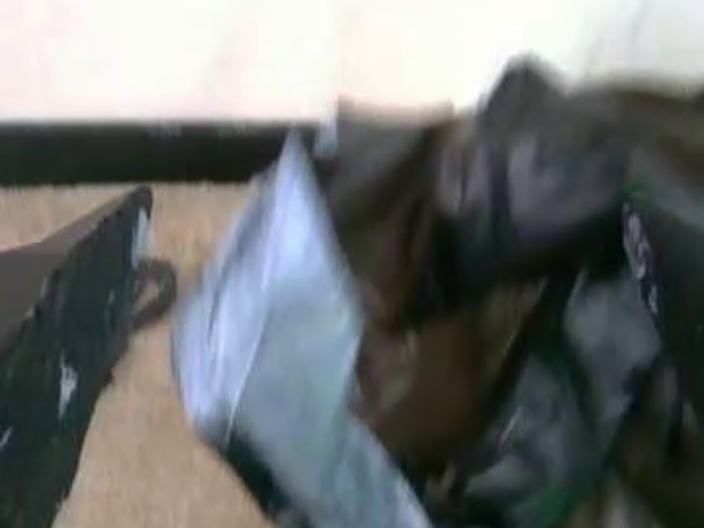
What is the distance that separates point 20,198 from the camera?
59.3cm

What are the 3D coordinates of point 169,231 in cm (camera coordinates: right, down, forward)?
(-16.8, -2.3, 58.1)

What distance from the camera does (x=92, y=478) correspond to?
0.443 metres

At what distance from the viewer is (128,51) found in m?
0.551

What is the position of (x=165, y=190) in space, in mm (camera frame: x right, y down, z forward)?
(-181, -54, 610)

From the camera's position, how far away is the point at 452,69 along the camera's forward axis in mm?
588

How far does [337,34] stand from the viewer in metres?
0.561

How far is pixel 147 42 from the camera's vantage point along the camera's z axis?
0.548m

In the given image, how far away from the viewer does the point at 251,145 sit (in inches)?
23.94

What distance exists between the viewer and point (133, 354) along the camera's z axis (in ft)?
1.654

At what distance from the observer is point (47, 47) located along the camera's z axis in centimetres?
54.2

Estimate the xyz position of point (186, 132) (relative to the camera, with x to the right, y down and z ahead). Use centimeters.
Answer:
(-15.7, -9.4, 59.4)

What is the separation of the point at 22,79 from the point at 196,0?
17.1 cm
